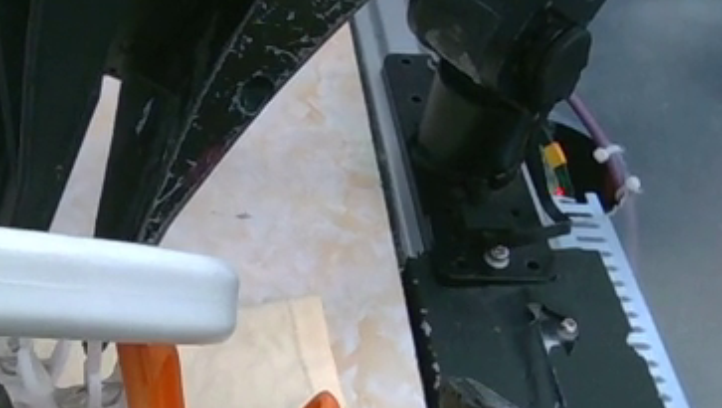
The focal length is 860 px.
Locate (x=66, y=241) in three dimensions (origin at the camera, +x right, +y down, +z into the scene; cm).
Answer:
(-3.6, 0.4, 10.2)

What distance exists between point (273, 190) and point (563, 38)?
0.581 feet

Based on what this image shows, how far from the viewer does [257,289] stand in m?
0.452

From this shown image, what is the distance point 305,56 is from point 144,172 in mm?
47

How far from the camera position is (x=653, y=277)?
0.517 meters

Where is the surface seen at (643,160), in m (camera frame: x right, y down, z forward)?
(0.178, -0.026, 0.593)

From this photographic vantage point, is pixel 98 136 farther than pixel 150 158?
Yes

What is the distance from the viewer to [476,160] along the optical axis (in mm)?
511

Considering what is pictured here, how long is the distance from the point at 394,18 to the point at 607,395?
329 mm

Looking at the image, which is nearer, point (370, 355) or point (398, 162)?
point (370, 355)

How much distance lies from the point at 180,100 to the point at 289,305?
255 mm

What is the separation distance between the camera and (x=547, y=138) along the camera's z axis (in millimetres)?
586

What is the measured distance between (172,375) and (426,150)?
403 millimetres

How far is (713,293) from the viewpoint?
518 mm

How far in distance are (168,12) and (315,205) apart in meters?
0.304

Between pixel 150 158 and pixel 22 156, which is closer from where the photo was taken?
pixel 22 156

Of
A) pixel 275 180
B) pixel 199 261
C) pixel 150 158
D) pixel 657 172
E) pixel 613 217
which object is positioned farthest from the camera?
pixel 657 172

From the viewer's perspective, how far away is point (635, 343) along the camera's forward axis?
47.4 centimetres

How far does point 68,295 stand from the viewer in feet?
0.329

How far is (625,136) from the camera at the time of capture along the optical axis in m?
0.608

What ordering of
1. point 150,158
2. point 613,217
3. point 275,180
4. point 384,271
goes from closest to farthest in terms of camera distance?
point 150,158
point 384,271
point 275,180
point 613,217

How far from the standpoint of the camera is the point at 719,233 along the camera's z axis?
1.822 feet

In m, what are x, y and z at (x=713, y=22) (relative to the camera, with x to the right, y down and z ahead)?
(0.268, -0.138, 0.733)
